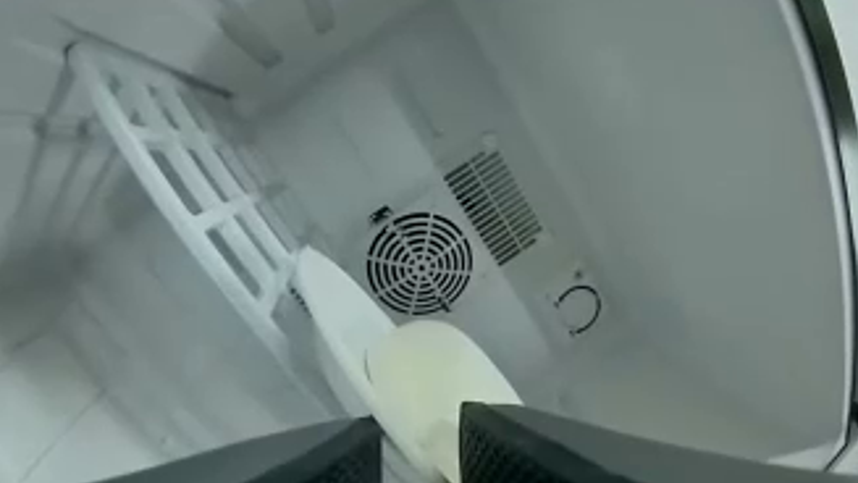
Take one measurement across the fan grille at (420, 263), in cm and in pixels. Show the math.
True size ~ 7.9 cm
Edges: (366, 263), (473, 263)
Size in pixels = 473 - 366 = 107 px
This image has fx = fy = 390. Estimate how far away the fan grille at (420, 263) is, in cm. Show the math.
Depth = focal length * true size / size in pixels = 390 * 7.9 / 107 = 28.8 cm
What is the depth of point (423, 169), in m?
0.28
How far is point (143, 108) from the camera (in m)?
0.12
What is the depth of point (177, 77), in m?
0.16
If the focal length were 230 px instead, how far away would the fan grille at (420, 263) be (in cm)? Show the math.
Depth = focal length * true size / size in pixels = 230 * 7.9 / 107 = 17.0 cm
